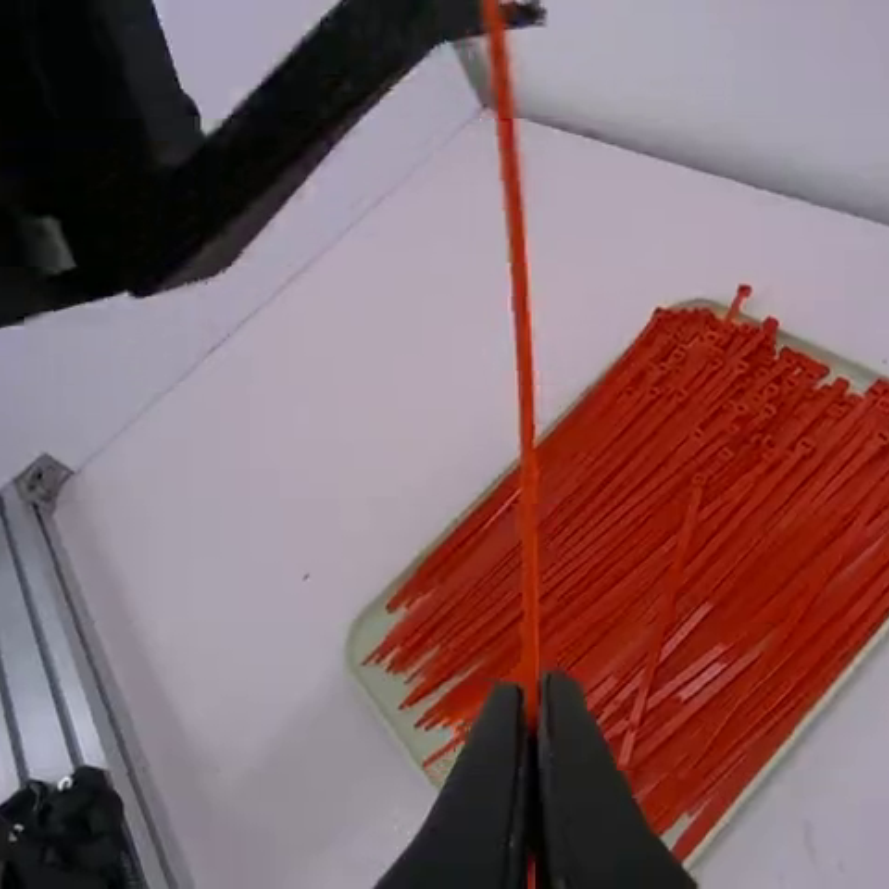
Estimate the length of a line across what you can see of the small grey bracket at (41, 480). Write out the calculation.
Real span ≈ 4.9 cm
Edges: (30, 504), (52, 459)
Span in pixels = √((52 - 30)² + (504 - 459)²) = 50 px
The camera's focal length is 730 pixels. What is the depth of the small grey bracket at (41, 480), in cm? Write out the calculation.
Distance = focal length × real span / span in pixels = 730 × 4.9 / 50 = 71.5 cm
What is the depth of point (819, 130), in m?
0.559
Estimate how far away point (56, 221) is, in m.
0.108
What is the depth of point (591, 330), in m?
0.594
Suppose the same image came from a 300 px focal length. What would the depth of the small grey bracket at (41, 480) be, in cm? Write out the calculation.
Distance = focal length × real span / span in pixels = 300 × 4.9 / 50 = 29.4 cm
